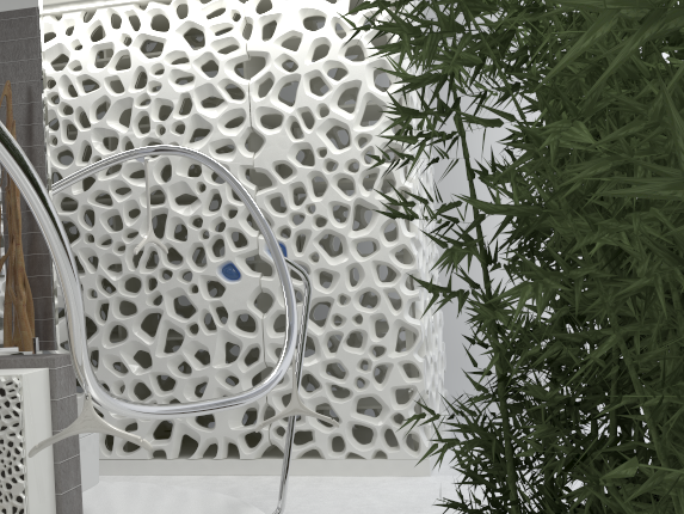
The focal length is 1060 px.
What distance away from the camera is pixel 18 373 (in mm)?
4268

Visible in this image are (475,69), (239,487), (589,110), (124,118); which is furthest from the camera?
(124,118)

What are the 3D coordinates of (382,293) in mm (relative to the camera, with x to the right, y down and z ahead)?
(246, 223, 6578)

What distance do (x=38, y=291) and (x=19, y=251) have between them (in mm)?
199

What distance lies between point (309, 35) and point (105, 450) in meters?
3.03

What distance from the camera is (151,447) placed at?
11.5 feet

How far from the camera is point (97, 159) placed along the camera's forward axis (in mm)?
7063

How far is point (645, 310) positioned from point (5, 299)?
3250 millimetres

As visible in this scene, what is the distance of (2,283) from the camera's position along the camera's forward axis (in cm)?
464

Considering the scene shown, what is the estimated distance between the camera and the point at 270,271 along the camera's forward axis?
288 inches

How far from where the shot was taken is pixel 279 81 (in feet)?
22.0

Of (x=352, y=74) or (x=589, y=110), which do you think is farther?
(x=352, y=74)

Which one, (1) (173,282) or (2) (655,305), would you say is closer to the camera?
(2) (655,305)

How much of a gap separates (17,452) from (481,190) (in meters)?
5.10

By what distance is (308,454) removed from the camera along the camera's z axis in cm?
685

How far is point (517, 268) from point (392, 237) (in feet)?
12.7

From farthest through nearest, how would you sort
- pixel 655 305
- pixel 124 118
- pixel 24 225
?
pixel 124 118 → pixel 24 225 → pixel 655 305

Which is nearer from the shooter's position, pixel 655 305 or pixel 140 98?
pixel 655 305

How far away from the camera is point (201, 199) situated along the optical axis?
6796 mm

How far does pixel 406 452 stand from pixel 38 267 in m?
2.85

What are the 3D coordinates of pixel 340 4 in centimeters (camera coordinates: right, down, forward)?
(-1, -158, 660)

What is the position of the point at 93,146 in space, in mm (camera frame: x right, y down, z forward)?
(-1657, -737, 6943)

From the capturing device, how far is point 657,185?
1.16 metres
